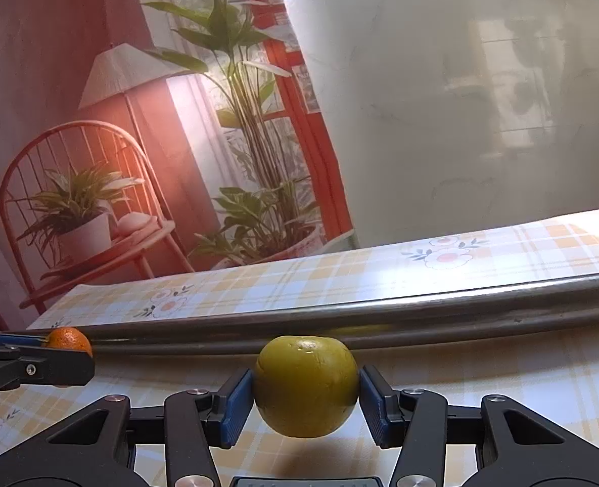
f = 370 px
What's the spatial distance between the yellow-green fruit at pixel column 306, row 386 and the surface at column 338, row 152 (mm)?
1190

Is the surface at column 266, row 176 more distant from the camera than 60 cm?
Yes

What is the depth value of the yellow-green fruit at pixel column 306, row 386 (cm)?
12.1

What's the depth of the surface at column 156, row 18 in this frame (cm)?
78.1

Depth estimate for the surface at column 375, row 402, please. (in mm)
101

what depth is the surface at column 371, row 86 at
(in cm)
113.7

